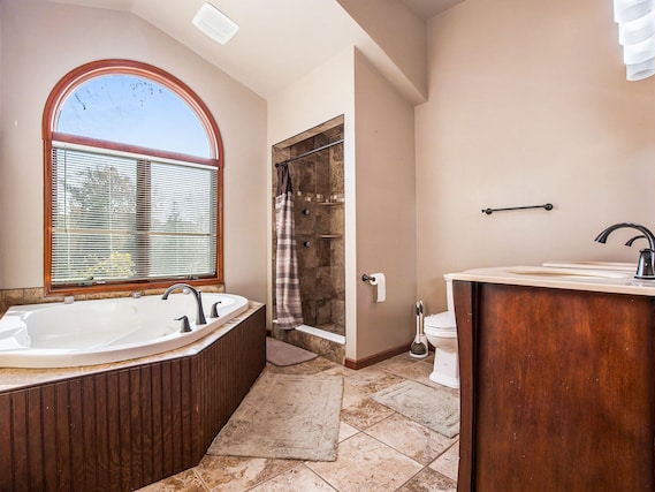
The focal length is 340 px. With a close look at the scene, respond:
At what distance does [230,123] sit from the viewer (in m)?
3.43

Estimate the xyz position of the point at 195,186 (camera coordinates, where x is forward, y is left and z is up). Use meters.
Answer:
(3.25, 1.26, 0.57)

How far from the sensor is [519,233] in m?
2.56

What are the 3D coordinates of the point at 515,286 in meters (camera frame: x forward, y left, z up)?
(1.04, -0.58, -0.12)

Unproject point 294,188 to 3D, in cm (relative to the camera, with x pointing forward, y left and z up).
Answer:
(377, 37, 64)

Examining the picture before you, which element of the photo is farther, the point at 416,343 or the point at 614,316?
the point at 416,343

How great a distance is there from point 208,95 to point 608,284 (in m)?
3.45

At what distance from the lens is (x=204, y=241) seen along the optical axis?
130 inches

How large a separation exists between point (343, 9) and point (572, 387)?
2.53 meters

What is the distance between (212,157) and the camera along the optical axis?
3.34m

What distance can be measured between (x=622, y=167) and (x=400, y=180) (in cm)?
153

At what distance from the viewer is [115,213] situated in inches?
112

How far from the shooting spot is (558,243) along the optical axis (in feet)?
7.81

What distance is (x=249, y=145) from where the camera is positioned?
356 centimetres

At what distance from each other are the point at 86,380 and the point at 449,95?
3.20m

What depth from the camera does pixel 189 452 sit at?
60.2 inches

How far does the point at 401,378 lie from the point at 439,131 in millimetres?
2135

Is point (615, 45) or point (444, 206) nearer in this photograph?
point (615, 45)

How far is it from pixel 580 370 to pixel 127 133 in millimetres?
3353

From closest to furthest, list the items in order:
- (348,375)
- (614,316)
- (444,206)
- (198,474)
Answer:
(614,316), (198,474), (348,375), (444,206)

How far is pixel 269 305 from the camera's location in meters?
3.65

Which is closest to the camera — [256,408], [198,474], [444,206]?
[198,474]

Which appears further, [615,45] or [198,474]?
[615,45]
